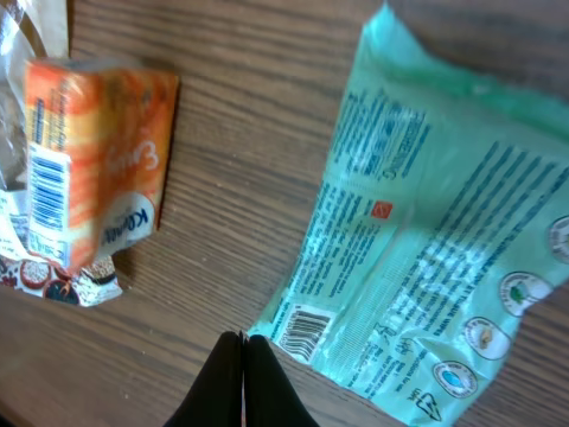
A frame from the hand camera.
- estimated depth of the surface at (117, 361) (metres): 0.227
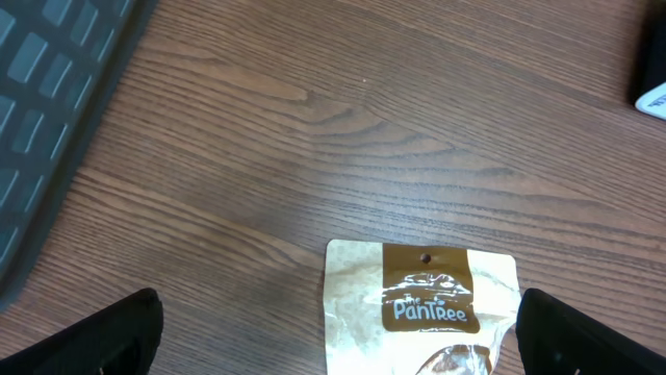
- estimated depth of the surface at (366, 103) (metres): 0.286
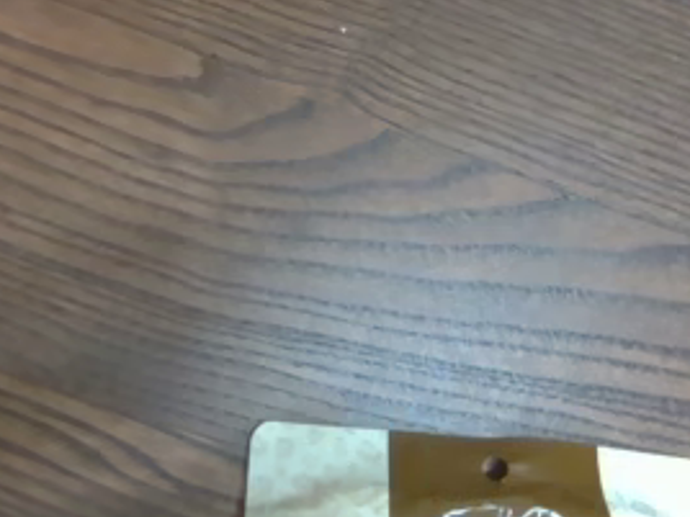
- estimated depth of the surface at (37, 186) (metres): 0.268
